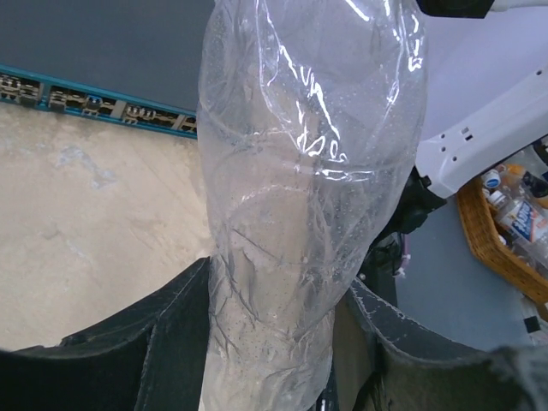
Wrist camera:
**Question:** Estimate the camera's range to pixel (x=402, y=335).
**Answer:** 0.076 m

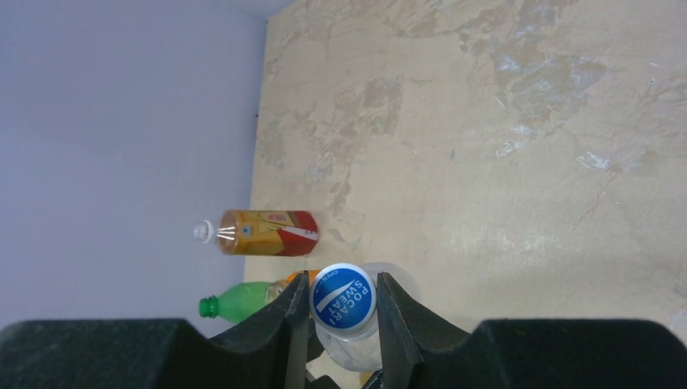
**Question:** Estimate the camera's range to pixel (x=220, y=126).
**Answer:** 0.728 m

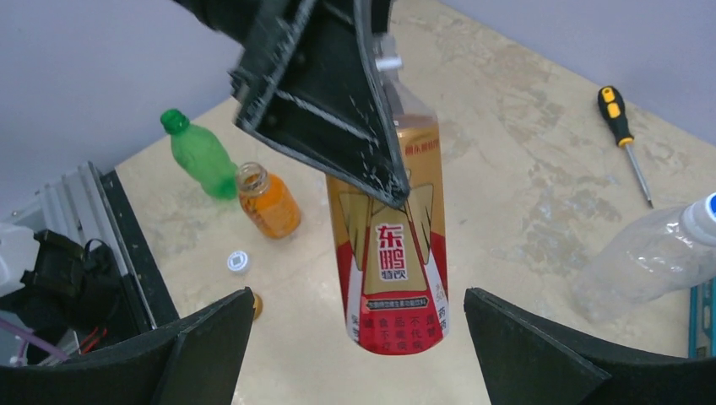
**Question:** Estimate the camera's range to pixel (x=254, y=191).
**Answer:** 0.435 m

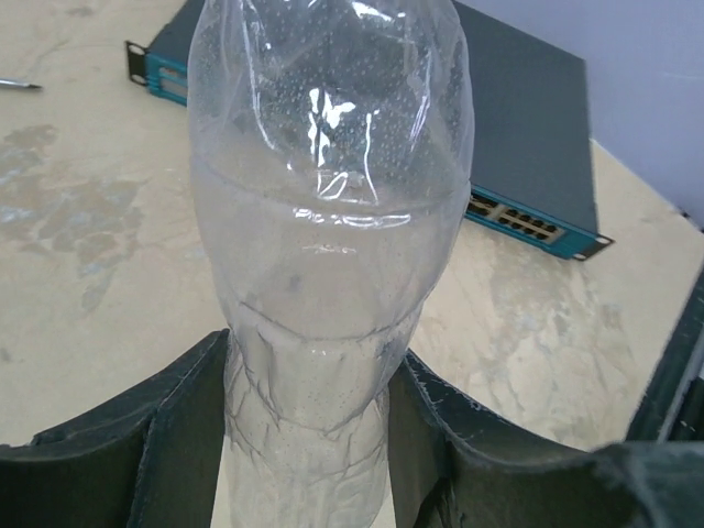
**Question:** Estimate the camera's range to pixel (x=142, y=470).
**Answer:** 0.071 m

